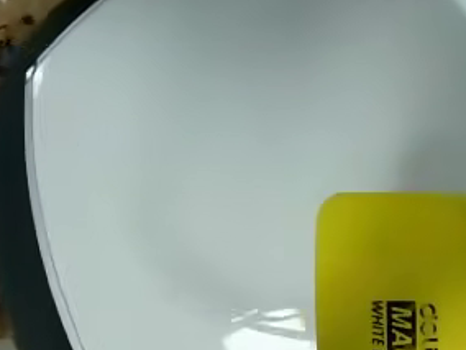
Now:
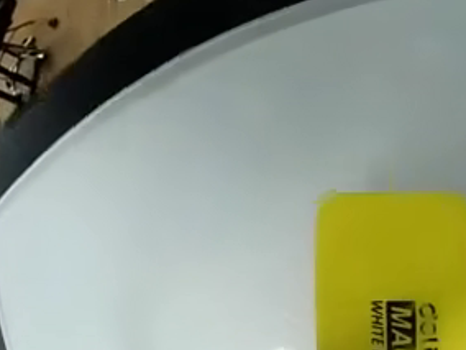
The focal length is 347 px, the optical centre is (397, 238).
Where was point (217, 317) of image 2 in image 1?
[266, 19]
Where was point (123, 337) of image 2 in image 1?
[178, 63]
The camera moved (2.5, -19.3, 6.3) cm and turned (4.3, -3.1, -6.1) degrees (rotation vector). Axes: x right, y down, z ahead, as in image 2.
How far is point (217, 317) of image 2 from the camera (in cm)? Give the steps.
Match in image 1: (266, 19)
Lens distortion: too large to triangulate
Depth by eye ~ 15.6 cm
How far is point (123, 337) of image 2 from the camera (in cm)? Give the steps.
Match in image 1: (178, 63)
Lens distortion: too large to triangulate
Depth by eye ~ 15.4 cm
